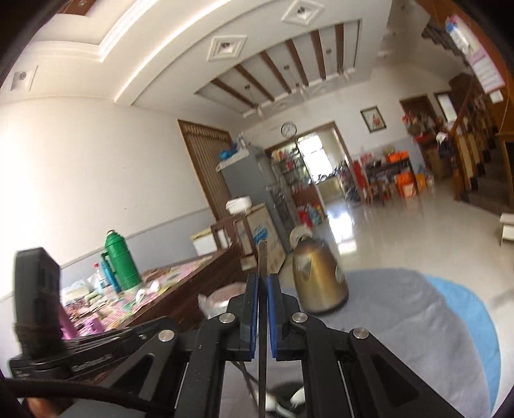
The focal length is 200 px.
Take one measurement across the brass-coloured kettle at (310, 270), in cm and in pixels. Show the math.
Physical span: about 12.8 cm
Edges: (293, 275), (337, 263)
Apparent span = sqrt((337 - 293)^2 + (275 - 263)^2) = 46 px
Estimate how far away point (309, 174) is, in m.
4.32
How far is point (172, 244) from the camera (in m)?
1.88
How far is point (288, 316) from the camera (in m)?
0.08
